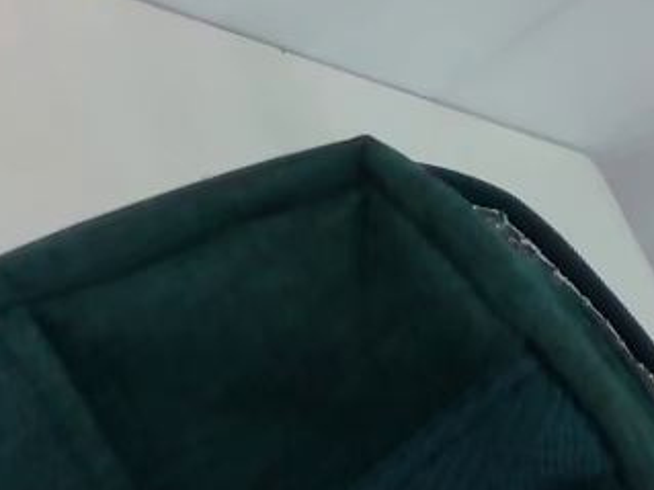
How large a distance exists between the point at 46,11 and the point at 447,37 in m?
0.247

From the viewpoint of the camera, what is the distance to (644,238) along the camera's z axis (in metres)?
1.143

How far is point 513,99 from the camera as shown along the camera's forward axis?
29.52 inches

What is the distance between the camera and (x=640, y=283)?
831mm

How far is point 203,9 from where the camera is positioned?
21.23 inches

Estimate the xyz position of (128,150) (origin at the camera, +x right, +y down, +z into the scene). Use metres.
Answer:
(-0.074, -0.035, 0.465)

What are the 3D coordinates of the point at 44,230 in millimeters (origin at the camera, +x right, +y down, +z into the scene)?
(-92, -5, 406)

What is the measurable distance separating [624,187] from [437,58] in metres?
0.367

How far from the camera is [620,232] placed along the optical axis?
33.61 inches

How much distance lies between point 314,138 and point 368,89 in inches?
3.06

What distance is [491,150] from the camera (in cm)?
74.2

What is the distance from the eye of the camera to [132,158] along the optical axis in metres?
0.464

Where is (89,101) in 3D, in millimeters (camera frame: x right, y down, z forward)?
(-87, -52, 459)

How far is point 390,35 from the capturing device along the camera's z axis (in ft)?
2.044

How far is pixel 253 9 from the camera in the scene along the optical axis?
21.80 inches
